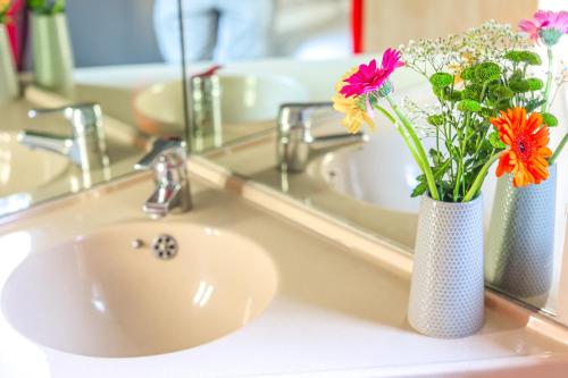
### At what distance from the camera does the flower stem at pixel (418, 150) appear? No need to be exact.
The camera is 152 cm from the flower stem at pixel (418, 150).

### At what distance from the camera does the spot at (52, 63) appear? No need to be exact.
The camera is 229 cm from the spot at (52, 63).

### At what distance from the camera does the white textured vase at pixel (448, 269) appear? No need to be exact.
The camera is 156 cm from the white textured vase at pixel (448, 269).

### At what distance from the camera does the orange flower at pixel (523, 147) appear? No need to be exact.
The camera is 142 cm from the orange flower at pixel (523, 147).

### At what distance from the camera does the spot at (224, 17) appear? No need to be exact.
The camera is 218 cm from the spot at (224, 17).

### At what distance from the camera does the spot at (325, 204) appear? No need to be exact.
The camera is 191 cm from the spot at (325, 204).

